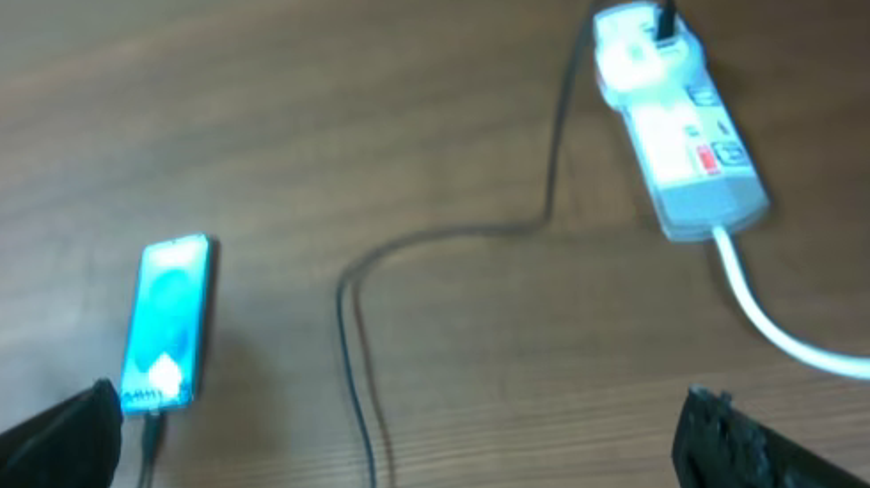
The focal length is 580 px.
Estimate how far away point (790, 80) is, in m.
0.432
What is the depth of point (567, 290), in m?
0.399
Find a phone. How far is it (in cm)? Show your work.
Pixel: (162, 371)
Edges: (155, 411), (178, 238)
Span in pixels = √((178 - 155)² + (411 - 238)²) = 175 px
True span ≈ 14.6 cm
Distance from the camera = focal length · true span / span in pixels = 580 · 14.6 / 175 = 48.4 cm
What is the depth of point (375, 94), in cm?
54.5
